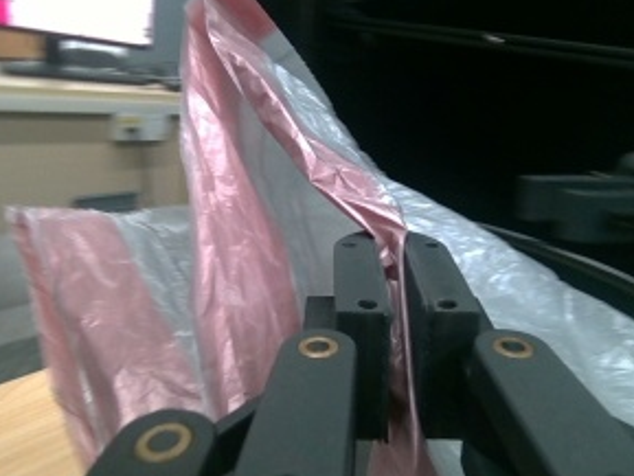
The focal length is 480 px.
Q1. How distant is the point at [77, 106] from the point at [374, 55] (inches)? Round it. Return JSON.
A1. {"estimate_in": 35}

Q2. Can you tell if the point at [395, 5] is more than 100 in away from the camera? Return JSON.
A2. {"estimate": false}

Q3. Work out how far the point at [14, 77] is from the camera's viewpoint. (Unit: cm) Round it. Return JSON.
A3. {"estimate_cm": 139}

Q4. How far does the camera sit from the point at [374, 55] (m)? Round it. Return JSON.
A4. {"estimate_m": 1.48}

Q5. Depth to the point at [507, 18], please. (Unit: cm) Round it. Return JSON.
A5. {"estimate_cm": 116}

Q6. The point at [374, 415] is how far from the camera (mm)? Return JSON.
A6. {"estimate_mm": 82}

